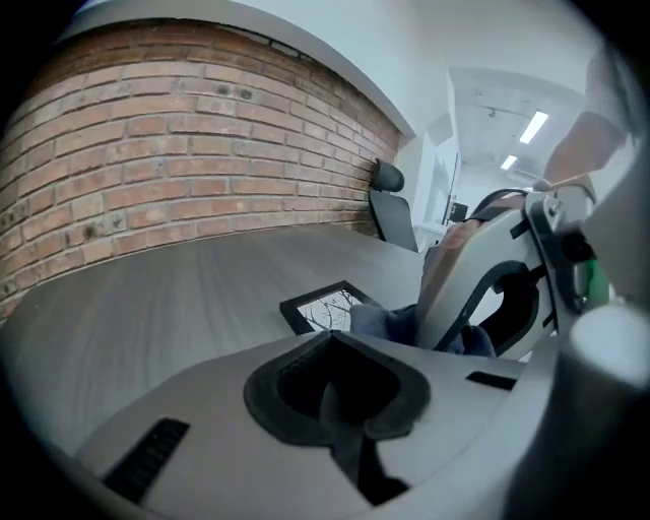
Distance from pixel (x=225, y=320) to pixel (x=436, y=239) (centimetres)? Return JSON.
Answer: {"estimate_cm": 139.0}
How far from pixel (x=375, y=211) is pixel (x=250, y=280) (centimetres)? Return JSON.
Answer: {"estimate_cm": 64.1}
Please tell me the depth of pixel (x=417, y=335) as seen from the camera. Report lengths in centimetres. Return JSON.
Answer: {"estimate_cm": 8.0}
